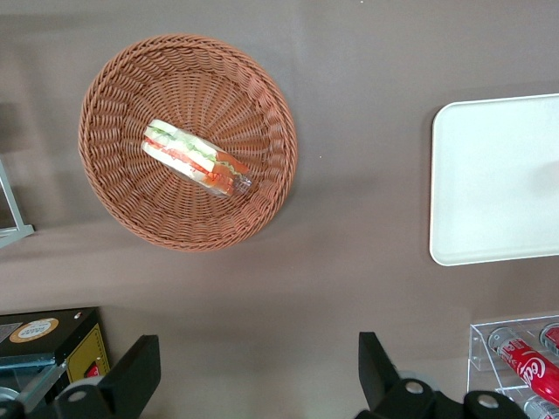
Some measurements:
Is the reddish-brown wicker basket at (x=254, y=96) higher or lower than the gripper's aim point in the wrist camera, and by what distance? 16.4 centimetres up.
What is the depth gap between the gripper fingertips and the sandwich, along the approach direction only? About 26.3 centimetres.
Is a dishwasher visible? No.
